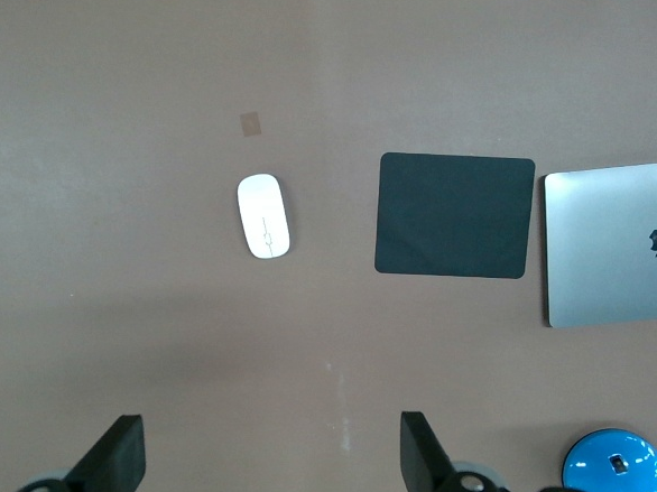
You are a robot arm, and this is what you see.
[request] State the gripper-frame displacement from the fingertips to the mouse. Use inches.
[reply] 1.7 in to the left, 3.5 in up and 16.6 in forward in the gripper frame.
